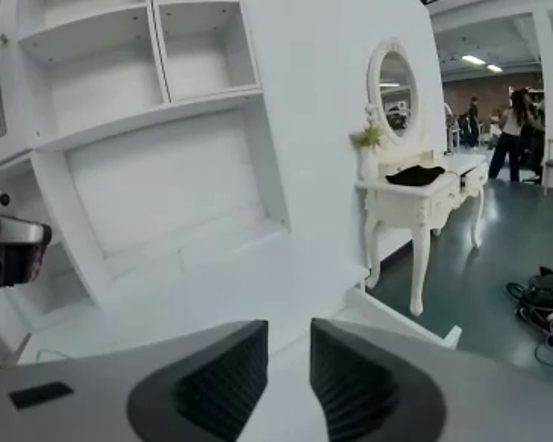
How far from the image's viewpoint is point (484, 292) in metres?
1.097

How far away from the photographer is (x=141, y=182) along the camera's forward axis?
0.782 m

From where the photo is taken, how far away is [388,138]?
1.226m

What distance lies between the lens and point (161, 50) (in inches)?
19.67

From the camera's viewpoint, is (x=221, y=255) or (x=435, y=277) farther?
(x=435, y=277)

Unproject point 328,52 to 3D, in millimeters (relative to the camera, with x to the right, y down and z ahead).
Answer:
(258, -865, 980)

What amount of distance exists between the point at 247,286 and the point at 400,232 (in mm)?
1399

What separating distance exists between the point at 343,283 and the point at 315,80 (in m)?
0.960

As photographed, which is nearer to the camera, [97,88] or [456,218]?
[97,88]

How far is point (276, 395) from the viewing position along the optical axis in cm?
43.1

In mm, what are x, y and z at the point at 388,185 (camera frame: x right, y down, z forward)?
(575, -180, 1084)

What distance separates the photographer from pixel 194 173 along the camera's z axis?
2.830 feet

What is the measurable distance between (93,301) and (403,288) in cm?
165.2

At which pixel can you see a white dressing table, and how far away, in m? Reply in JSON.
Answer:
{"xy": [418, 196], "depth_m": 0.938}

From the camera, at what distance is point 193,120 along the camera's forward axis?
2.651 feet

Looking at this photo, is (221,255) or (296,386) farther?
(221,255)

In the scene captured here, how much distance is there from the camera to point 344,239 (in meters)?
1.324

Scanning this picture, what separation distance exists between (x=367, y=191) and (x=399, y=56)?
937 millimetres
